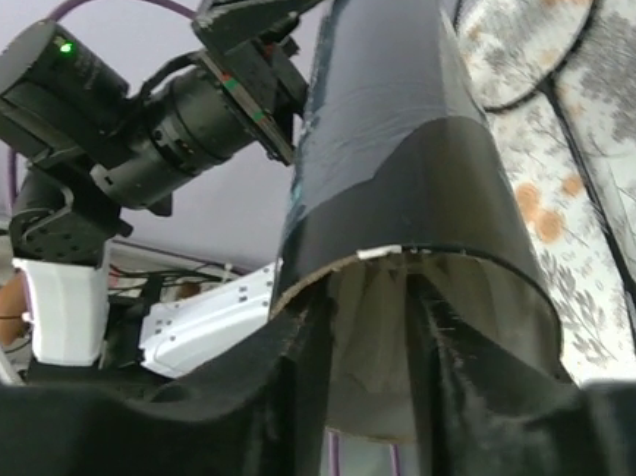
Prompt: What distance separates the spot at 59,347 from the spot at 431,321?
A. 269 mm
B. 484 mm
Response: B

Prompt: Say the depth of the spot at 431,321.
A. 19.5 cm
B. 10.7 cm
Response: B

